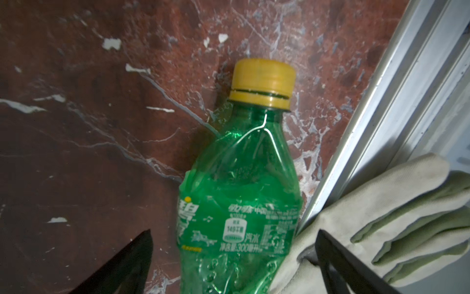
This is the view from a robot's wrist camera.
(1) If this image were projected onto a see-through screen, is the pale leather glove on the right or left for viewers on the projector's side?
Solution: Right
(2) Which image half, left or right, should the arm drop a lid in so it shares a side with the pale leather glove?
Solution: Right
